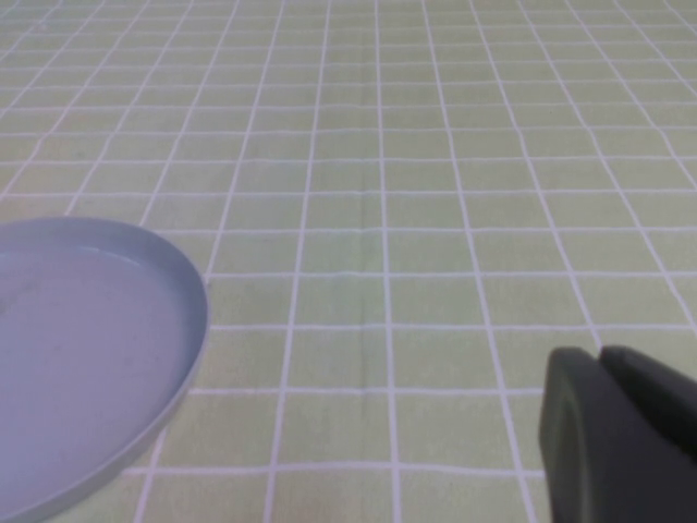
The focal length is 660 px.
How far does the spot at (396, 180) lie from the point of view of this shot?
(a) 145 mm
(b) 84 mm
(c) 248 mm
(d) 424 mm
(d) 424 mm
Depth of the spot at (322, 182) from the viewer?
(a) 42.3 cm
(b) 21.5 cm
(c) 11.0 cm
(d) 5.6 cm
(a) 42.3 cm
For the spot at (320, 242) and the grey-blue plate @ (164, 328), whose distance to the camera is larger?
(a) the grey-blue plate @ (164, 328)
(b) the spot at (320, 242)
(b) the spot at (320, 242)
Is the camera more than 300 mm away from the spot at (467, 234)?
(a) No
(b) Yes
(b) Yes
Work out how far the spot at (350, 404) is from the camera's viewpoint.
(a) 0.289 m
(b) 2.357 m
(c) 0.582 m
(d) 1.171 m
(a) 0.289 m
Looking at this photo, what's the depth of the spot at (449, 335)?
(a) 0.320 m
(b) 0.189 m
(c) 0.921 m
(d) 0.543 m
(a) 0.320 m
